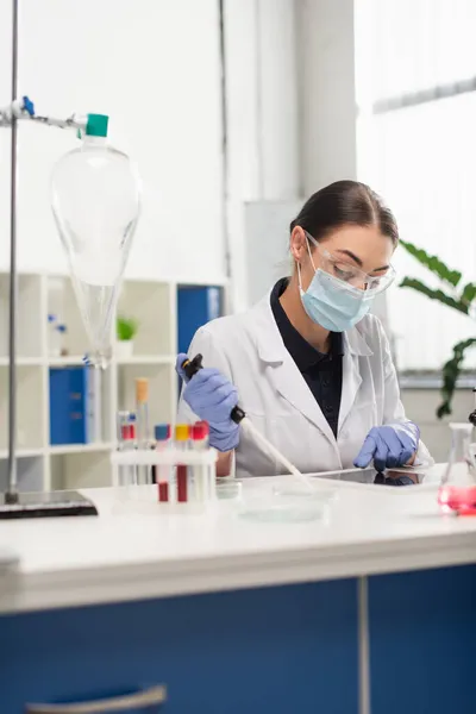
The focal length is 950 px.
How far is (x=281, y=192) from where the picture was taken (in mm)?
4762

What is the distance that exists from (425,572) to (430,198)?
325 cm

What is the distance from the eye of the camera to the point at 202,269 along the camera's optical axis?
438cm

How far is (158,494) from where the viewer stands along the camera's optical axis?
141 centimetres

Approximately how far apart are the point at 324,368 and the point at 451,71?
252 centimetres

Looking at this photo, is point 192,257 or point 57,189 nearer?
point 57,189

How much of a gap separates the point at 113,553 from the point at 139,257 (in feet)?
10.5

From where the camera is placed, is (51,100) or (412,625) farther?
(51,100)

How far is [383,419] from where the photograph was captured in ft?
7.52

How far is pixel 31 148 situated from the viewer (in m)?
3.84

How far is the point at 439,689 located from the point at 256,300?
11.1 feet

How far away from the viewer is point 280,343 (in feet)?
7.00

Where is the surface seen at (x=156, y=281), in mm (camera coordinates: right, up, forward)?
(-328, 304, 3801)

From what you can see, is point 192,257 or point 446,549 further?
point 192,257

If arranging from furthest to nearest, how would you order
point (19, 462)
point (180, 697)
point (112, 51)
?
point (112, 51), point (19, 462), point (180, 697)

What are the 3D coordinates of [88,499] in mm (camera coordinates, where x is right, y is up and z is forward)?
(-221, -211, 1401)

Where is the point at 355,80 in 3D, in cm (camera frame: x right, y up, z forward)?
(57, 135, 460)

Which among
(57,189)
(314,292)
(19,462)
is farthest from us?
(19,462)

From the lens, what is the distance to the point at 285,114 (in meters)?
4.79

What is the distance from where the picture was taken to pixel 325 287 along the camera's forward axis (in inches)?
82.1

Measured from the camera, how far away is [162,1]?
432 cm

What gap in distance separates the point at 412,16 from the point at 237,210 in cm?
119

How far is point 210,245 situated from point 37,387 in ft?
4.24
